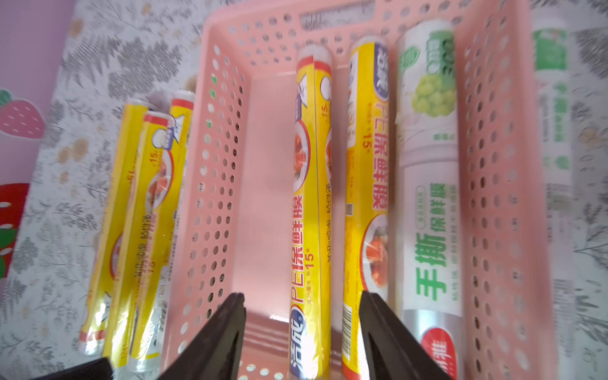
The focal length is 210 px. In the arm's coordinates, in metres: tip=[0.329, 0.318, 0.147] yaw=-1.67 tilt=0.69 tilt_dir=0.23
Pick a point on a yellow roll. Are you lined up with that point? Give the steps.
Yellow roll: pixel (308, 230)
Where the gripper would land, going straight down: (332, 267)
Error right in the picture: about -0.019 m
Error up in the picture: about 0.031 m
Picture right, in the arm's axes = (cos(yaw), sin(yaw)) = (cos(-1.67), sin(-1.67)) = (-0.099, -0.995)
Picture up, in the arm's axes = (-sin(yaw), cos(yaw)) = (0.995, -0.099)
Move = error right * picture right + error up * picture up = -0.019 * (-0.099, -0.995) + 0.031 * (0.995, -0.099) = (0.033, 0.016) m
Target = tip + move = (0.329, 0.318) + (0.033, 0.016) = (0.362, 0.334) m
Distance to move = sqrt(0.033^2 + 0.016^2) = 0.037 m
Lined up (within 0.02 m)? 0.037 >= 0.02, so no
